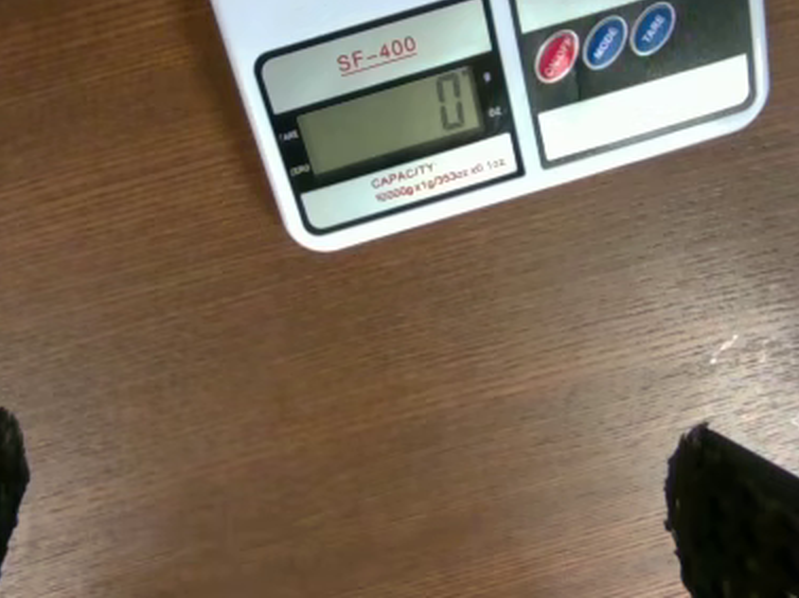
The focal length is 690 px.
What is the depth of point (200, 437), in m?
0.236
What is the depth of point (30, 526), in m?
0.239
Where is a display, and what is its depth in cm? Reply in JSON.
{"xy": [422, 111], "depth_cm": 19.9}
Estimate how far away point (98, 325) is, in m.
0.226
